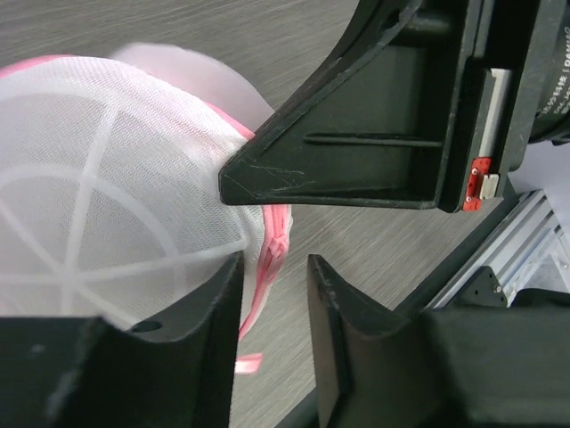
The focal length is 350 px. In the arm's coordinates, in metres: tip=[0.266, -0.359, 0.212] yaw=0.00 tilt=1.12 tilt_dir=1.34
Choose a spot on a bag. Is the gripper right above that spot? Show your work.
Bag: pixel (116, 222)
Where the gripper would land: (278, 258)
Offset right in the image: about -0.063 m
Offset up in the image: about 0.011 m
Image right, in the arm's axes = (cos(yaw), sin(yaw)) = (cos(0.00), sin(0.00)) = (1.000, 0.000)
Image up, in the arm's axes = (-sin(yaw), cos(yaw)) = (0.000, 1.000)
Move = offset right * image right + offset up * image up = -0.063 * (1.000, 0.000) + 0.011 * (0.000, 1.000) = (-0.063, 0.011) m
Target = tip + move = (0.266, -0.359) + (-0.063, 0.011) = (0.203, -0.348) m
Length of the move = sqrt((-0.063)^2 + 0.011^2) = 0.064 m
Lined up (within 0.02 m)? 0.064 >= 0.02, so no
